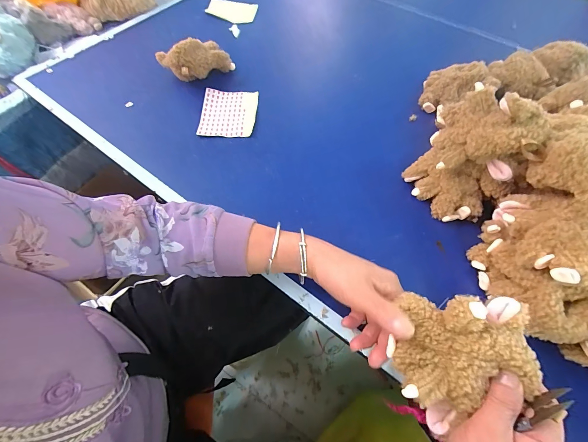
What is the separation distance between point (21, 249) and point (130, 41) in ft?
1.920

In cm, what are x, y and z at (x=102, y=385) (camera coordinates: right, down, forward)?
(-16.9, 14.5, 25.0)

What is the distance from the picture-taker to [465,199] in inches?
15.64

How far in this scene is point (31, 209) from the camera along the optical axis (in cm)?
22.8

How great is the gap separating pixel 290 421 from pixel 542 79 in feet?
3.012

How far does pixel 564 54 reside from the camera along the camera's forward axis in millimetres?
541

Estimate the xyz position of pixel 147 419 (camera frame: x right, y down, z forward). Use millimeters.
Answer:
(-182, 246, 352)

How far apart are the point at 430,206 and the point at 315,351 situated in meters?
0.578

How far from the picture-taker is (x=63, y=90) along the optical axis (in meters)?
0.539

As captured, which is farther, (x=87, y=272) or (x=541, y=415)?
(x=87, y=272)

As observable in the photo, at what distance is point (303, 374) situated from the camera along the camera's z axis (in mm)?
797

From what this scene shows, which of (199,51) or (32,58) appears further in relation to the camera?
(32,58)

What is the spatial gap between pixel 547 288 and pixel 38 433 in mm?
458

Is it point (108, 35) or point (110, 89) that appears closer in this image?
point (110, 89)

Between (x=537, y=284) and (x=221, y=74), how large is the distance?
0.605 m

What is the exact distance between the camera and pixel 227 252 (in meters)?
0.326

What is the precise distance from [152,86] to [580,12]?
3.533 feet

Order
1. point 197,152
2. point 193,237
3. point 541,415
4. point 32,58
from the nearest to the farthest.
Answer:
point 541,415 < point 193,237 < point 197,152 < point 32,58

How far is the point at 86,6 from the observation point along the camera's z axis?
63.8 cm

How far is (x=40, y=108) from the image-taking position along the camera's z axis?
59.5cm

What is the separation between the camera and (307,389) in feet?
2.552

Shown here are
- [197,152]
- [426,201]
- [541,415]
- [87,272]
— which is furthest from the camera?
[197,152]

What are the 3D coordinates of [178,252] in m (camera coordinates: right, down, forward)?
(-0.137, 0.038, 0.335)
